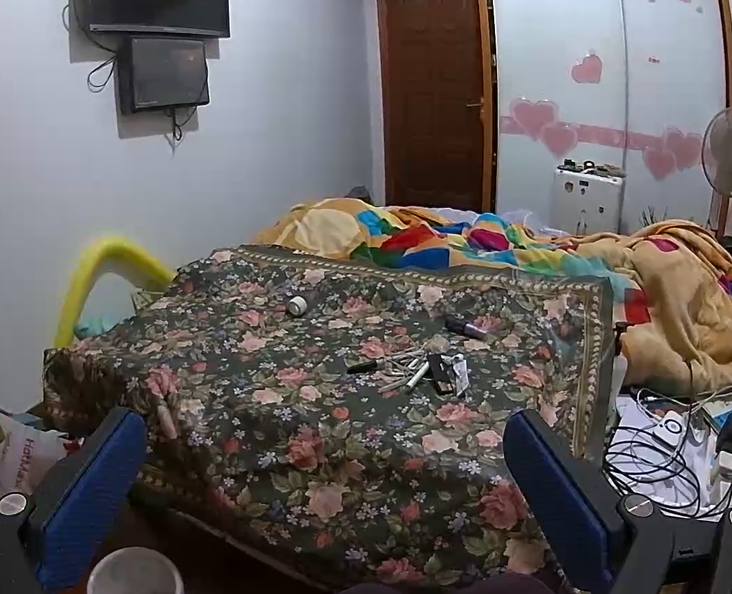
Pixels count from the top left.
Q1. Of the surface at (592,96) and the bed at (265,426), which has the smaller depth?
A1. The bed at (265,426).

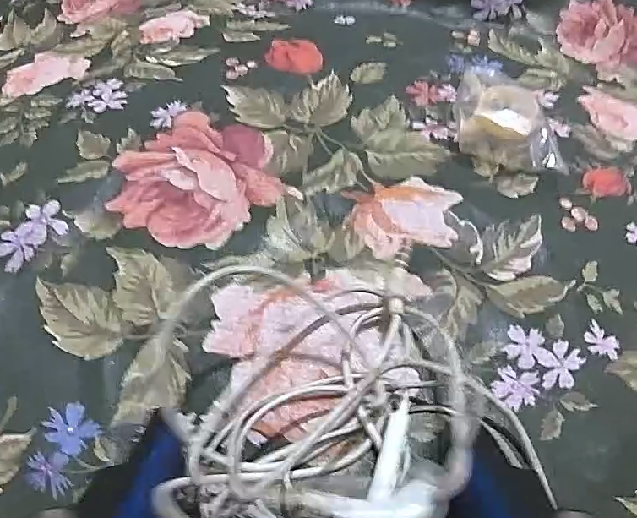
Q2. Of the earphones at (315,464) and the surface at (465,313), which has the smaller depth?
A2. The earphones at (315,464).

